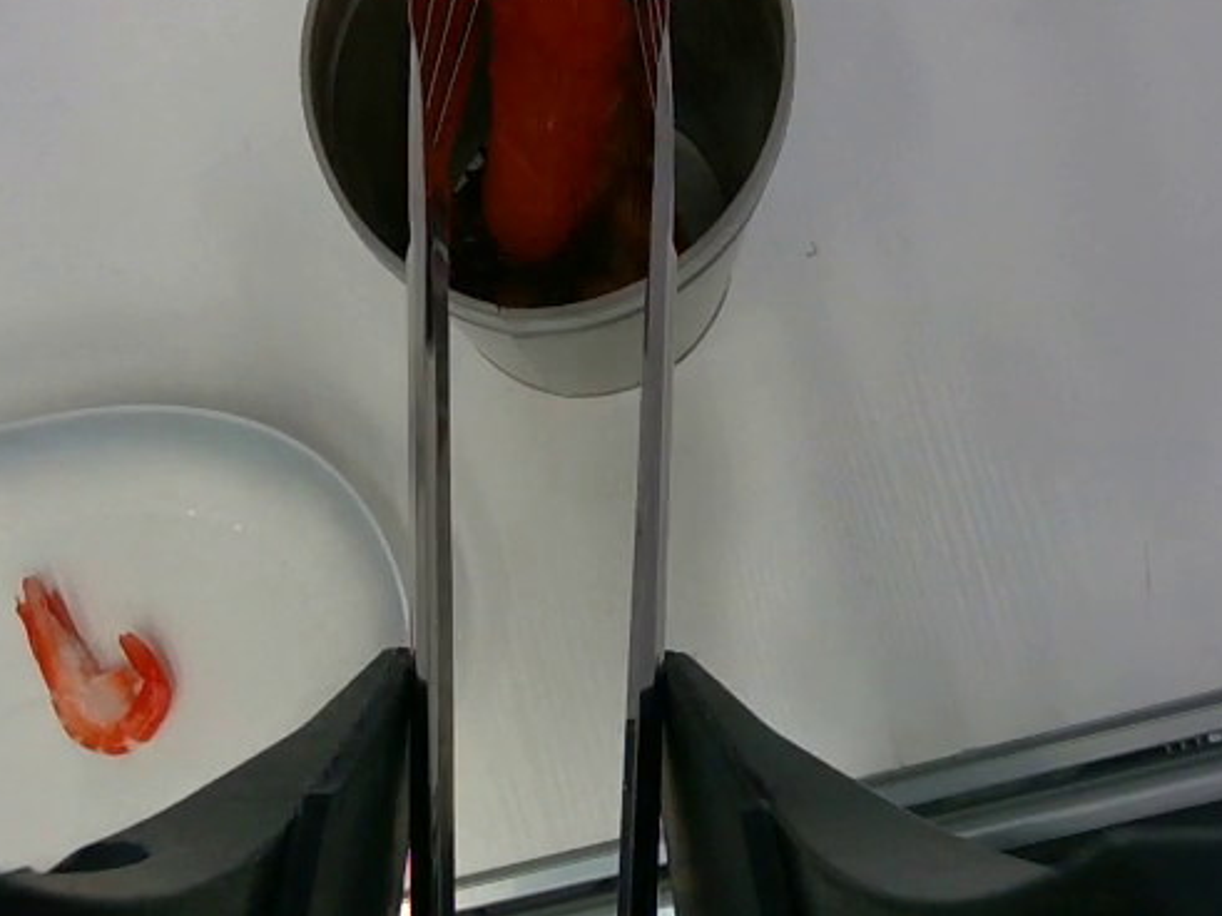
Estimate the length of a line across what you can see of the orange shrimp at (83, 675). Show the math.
True span ≈ 5.8 cm
Opposite edges: (30, 644), (163, 721)
Apparent span = √((163 - 30)² + (721 - 644)²) = 154 px
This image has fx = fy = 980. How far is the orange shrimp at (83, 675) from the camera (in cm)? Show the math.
Distance from the camera = focal length · true span / apparent span = 980 · 5.8 / 154 = 36.9 cm
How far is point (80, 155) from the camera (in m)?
0.367
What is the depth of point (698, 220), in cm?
34.1
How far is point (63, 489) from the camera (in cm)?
36.0
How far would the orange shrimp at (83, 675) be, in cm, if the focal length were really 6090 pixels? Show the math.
Distance from the camera = focal length · true span / apparent span = 6090 · 5.8 / 154 = 229.4 cm
